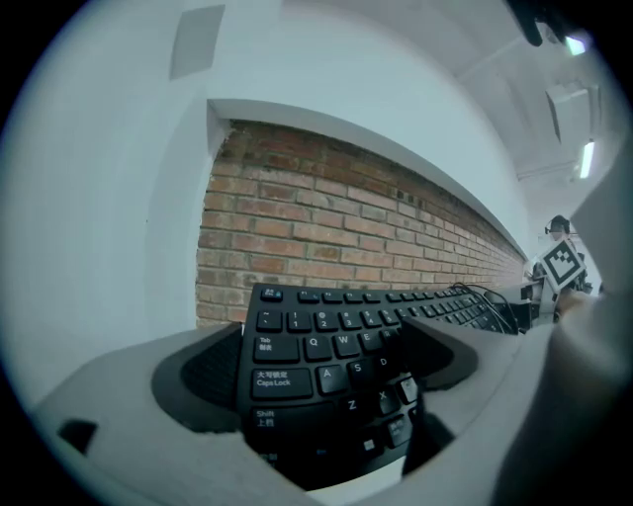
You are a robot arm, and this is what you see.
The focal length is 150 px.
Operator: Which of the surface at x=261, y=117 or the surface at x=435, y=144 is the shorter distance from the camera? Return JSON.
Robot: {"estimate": "surface at x=261, y=117"}
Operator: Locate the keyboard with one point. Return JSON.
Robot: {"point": [326, 346]}
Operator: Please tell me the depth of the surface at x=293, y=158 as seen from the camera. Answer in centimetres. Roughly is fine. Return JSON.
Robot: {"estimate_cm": 46}
